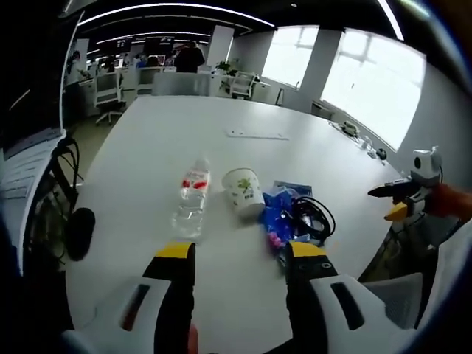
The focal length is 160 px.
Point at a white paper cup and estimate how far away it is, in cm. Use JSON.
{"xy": [244, 193], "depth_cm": 26.9}
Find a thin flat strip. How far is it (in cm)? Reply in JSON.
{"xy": [256, 135], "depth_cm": 59.6}
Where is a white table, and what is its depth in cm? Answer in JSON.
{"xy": [169, 140], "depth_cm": 43.6}
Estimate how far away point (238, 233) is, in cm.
26.1
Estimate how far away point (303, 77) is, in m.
2.655
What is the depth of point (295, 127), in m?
0.839
